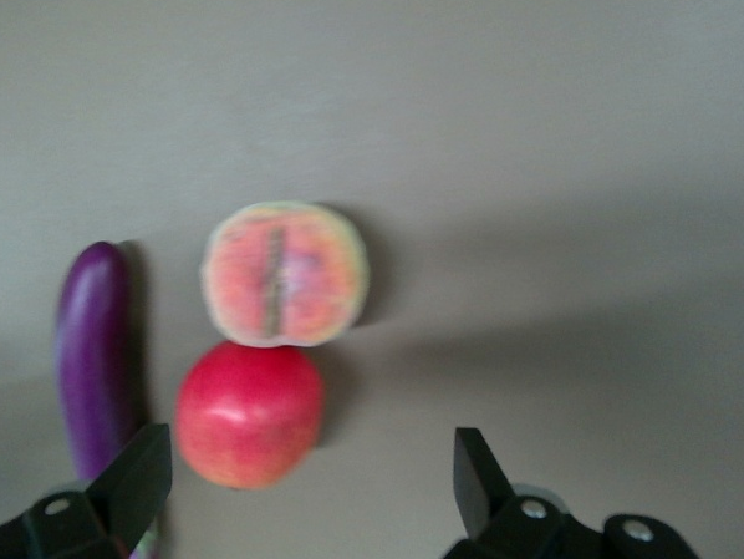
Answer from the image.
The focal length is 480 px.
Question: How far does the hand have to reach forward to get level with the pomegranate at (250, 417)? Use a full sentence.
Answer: The remaining forward travel before the fingers are even with the pomegranate at (250, 417) is 6.2 centimeters.

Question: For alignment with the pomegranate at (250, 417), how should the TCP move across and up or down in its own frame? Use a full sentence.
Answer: It's 3.5 centimeters to the left and 2.1 centimeters down in the gripper's frame.

